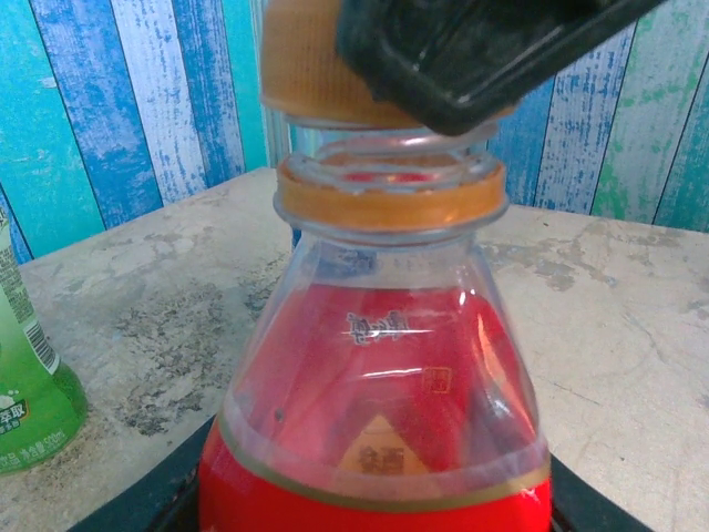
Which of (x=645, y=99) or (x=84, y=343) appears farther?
(x=645, y=99)

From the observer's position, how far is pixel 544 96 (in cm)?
60.0

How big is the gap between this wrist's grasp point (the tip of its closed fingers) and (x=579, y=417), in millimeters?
243

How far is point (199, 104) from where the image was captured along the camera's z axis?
2.220 feet

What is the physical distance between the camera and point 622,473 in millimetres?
244

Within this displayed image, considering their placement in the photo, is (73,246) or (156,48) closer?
(73,246)

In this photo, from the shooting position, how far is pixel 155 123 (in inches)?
24.19

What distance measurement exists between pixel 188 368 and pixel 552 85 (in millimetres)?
576

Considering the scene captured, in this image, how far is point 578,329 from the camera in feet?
1.186

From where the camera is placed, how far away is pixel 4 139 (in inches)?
18.07

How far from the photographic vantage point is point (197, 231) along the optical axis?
553 mm

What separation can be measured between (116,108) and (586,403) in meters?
0.619

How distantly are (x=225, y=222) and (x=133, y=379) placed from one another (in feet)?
0.979

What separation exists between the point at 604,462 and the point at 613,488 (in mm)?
16

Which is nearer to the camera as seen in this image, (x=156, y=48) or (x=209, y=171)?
(x=156, y=48)

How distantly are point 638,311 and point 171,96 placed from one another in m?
0.646

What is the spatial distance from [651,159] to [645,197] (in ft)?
0.179

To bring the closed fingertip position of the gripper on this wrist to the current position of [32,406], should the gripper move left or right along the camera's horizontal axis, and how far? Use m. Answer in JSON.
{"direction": "left", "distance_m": 0.181}

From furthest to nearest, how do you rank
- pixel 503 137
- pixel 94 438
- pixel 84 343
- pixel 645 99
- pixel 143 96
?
pixel 503 137 > pixel 143 96 > pixel 645 99 > pixel 84 343 > pixel 94 438

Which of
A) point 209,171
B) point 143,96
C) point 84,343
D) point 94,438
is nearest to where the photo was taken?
point 94,438

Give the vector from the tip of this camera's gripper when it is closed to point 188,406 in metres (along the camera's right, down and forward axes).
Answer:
(-0.115, 0.062, 0.197)

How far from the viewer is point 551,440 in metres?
0.264

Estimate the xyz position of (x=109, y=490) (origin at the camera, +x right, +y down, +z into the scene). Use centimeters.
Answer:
(-13.8, 12.5, 23.9)

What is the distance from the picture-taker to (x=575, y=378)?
311mm

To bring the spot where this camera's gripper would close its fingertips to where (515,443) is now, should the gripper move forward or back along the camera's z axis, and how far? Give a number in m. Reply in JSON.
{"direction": "back", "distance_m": 0.026}

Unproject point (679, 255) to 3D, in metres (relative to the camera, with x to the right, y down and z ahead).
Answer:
(0.360, -0.012, 0.477)

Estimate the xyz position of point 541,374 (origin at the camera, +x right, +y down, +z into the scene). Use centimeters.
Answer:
(13.6, 7.9, 31.6)
